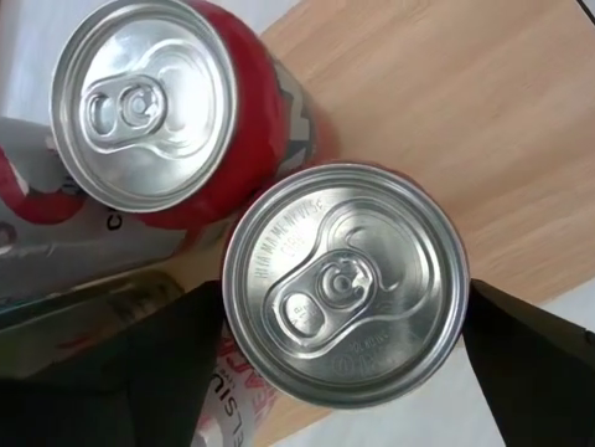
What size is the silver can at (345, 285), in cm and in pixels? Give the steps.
Actual span ≈ 5.5 cm
Opposite edges: (259, 199), (433, 373)
Apparent span = √((433 − 259)² + (373 − 199)²) = 246 px
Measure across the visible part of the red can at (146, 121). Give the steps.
Actual span ≈ 6.2 cm
Opposite edges: (68, 167), (268, 52)
Apparent span = √((268 − 68)² + (167 − 52)²) = 231 px
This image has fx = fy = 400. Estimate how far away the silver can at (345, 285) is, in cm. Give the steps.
Depth = focal length × actual span ÷ apparent span = 400 × 5.5 ÷ 246 = 8.9 cm
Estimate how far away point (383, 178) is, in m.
0.09
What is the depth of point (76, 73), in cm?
10.4
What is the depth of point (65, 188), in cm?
11.5
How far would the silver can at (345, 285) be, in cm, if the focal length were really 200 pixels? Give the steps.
Depth = focal length × actual span ÷ apparent span = 200 × 5.5 ÷ 246 = 4.5 cm
